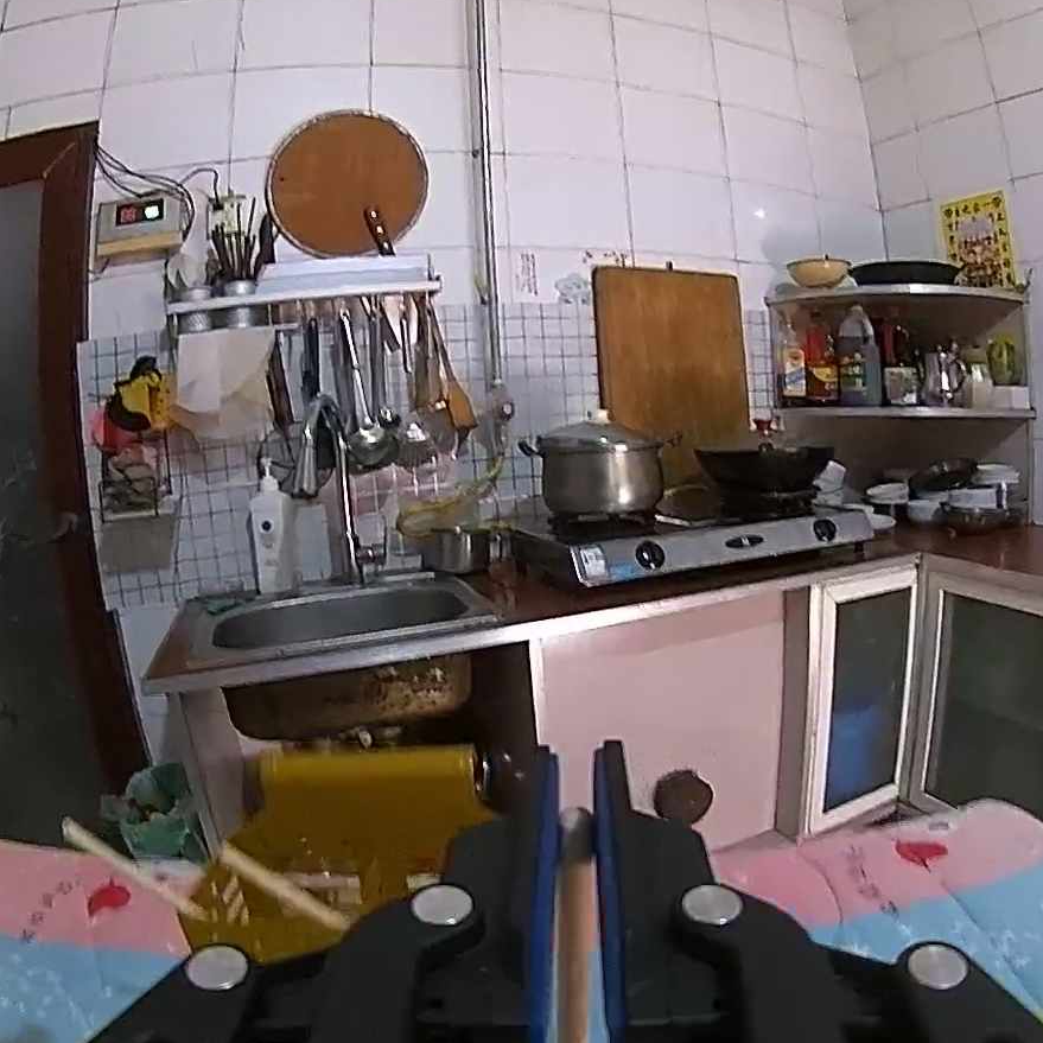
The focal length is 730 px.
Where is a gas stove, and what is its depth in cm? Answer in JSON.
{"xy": [611, 551], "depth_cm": 128.2}
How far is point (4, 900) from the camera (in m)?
0.394
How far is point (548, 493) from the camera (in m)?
1.448
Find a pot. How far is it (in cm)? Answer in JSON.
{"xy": [598, 465], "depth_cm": 137.0}
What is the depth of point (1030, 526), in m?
1.725
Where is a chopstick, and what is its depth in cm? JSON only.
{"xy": [189, 910], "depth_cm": 25.6}
